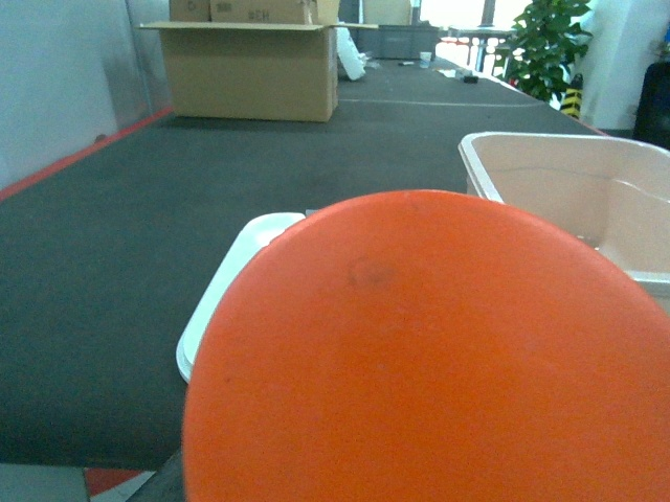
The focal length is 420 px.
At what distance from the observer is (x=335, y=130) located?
115.2 centimetres

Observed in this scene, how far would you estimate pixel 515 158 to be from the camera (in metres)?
0.532

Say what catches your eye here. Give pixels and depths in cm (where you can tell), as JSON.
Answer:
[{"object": "lid", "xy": [225, 287]}, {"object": "orange round capacitor", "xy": [429, 357], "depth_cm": 6.7}, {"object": "box", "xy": [586, 178], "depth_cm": 53.3}]

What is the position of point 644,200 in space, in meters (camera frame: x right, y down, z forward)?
(0.349, -0.070, 0.489)

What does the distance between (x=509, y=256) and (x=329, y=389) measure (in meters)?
0.041

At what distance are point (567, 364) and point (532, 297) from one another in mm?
12

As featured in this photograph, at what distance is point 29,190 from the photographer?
75.3 centimetres

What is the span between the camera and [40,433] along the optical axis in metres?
0.346

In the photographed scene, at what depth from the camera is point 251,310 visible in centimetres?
7.3

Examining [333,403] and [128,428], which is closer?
[333,403]

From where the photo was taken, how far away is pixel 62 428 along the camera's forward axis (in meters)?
0.349

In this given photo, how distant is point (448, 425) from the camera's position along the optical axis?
0.201 ft

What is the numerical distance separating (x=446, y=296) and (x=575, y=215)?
566 mm

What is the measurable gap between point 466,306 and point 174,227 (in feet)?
2.081

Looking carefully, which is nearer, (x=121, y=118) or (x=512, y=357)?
(x=512, y=357)

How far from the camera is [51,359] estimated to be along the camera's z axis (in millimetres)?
400

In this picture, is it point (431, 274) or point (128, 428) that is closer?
point (431, 274)

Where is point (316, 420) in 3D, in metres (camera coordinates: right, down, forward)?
(-0.004, 0.024, 0.062)
